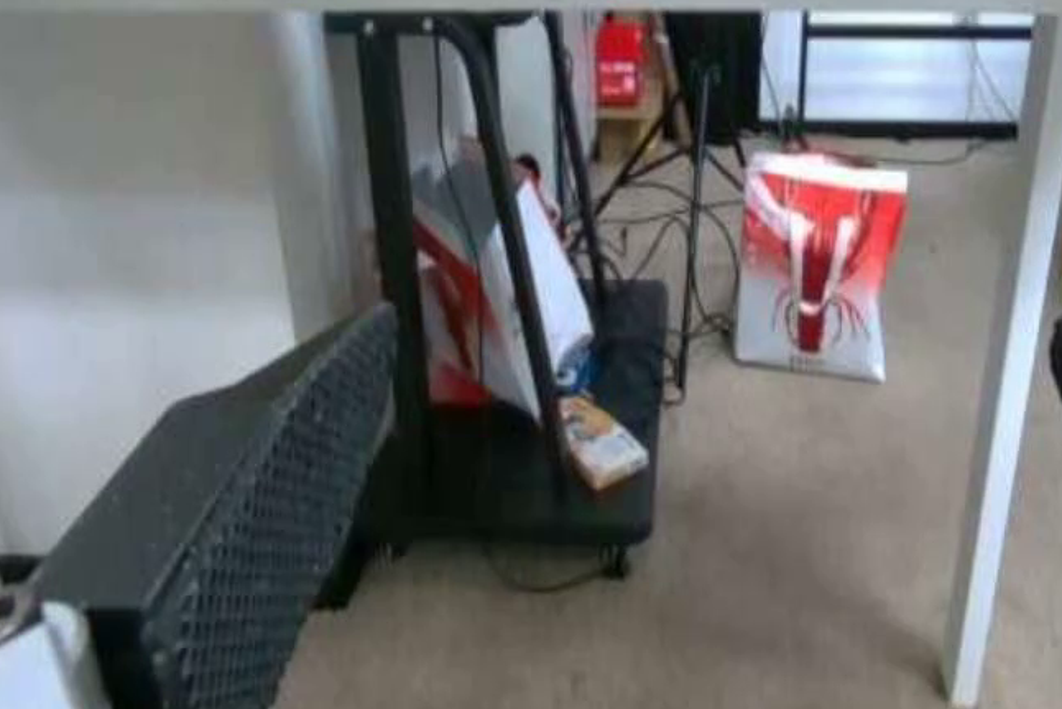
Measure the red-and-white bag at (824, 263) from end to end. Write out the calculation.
Physical size ~ 25.9 cm
Edges: (741, 254), (885, 271)
Apparent size = sqrt((885 - 741)**2 + (271 - 254)**2) = 145 px
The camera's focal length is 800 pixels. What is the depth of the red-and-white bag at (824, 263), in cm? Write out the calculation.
Distance from the camera = focal length * physical size / apparent size = 800 * 25.9 / 145 = 142.9 cm
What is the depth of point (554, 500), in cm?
110.1
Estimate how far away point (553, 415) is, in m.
1.09
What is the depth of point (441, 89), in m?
1.26
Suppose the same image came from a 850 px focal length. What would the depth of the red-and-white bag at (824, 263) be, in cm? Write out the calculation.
Distance from the camera = focal length * physical size / apparent size = 850 * 25.9 / 145 = 151.8 cm
